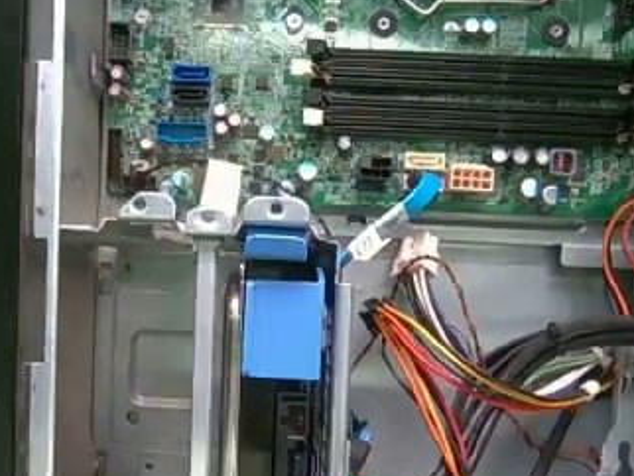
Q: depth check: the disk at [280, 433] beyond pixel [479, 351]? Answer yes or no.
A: no
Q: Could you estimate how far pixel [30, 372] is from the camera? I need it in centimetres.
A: 19.3 centimetres
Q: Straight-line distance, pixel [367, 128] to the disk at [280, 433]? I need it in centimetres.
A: 17.4 centimetres
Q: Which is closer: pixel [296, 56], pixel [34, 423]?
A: pixel [34, 423]
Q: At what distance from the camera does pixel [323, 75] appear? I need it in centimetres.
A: 34.7 centimetres
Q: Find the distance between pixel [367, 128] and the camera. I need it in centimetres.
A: 34.9 centimetres
